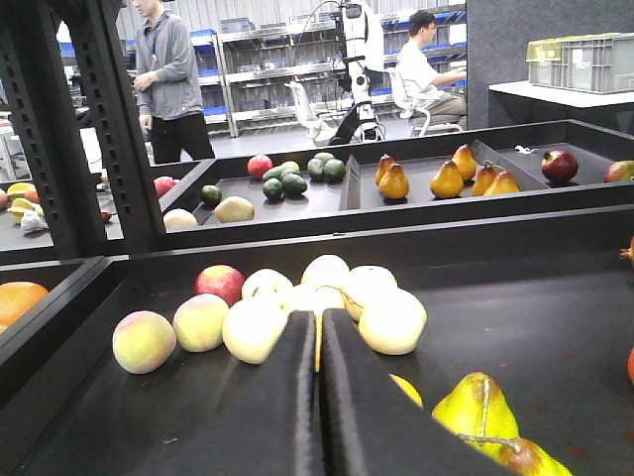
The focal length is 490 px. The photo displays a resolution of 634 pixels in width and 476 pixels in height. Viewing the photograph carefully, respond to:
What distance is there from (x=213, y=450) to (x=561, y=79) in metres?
2.640

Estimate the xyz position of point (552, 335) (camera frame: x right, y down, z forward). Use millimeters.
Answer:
(295, 139, 614)

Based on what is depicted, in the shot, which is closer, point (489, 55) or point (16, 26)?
point (16, 26)

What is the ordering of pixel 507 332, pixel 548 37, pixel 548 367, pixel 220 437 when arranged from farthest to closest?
pixel 548 37 > pixel 507 332 > pixel 548 367 > pixel 220 437

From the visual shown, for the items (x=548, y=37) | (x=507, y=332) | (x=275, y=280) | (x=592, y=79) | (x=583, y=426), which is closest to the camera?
(x=583, y=426)

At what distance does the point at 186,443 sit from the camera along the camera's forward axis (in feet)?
0.207

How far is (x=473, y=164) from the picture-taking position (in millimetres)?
1254

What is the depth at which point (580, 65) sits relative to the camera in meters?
2.152

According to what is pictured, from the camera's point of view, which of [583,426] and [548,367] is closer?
[583,426]

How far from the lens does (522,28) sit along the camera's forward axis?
285.2 centimetres

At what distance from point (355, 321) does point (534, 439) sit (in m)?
0.267

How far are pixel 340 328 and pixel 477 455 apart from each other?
0.045 metres

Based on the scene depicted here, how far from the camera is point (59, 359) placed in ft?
2.024

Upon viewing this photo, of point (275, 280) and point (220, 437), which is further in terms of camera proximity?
point (275, 280)

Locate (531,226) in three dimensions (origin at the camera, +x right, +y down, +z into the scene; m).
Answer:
(0.357, 0.004, 0.811)

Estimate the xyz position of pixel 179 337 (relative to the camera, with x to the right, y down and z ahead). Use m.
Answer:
(-0.180, 0.152, 0.659)

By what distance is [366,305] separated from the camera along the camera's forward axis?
62.1cm

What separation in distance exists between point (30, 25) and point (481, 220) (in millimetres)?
809

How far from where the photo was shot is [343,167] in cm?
144.2

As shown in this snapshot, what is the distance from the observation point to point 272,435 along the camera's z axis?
0.067m

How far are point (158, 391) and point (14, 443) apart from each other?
15.4 centimetres

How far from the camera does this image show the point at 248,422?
7.0 centimetres

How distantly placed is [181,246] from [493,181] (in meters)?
0.648
